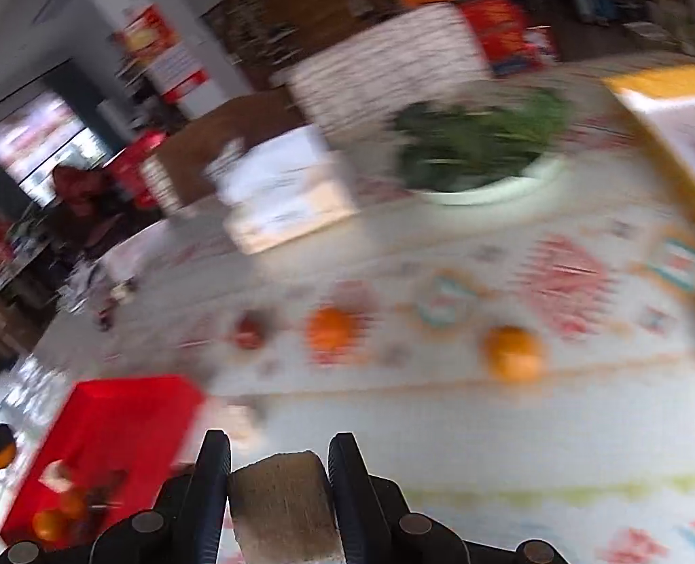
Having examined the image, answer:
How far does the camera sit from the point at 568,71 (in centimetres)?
50.5

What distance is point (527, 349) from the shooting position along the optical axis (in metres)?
0.22

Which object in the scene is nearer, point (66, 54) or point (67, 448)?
point (67, 448)

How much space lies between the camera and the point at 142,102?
8.714 feet

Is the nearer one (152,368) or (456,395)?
(456,395)

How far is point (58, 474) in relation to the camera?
0.34m

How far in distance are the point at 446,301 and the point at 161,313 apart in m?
0.40

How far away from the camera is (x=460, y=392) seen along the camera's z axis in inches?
9.64

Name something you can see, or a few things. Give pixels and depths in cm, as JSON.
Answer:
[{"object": "dark red fruit", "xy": [249, 332], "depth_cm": 35.5}, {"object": "tissue box", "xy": [282, 193], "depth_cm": 46.3}]

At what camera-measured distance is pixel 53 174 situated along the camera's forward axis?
9.889 feet

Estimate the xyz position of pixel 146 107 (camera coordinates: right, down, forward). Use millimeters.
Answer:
(-1418, -1353, 2655)

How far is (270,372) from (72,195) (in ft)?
12.13

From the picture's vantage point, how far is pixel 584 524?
0.15 m

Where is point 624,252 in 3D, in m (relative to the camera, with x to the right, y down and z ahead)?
(0.204, -0.028, 0.256)

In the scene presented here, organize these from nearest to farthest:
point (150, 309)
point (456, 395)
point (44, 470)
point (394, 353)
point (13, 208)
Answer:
point (456, 395) < point (394, 353) < point (44, 470) < point (150, 309) < point (13, 208)

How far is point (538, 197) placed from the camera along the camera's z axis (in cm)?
34.3

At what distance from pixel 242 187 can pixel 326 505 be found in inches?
17.50

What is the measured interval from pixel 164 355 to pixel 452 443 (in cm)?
35.7
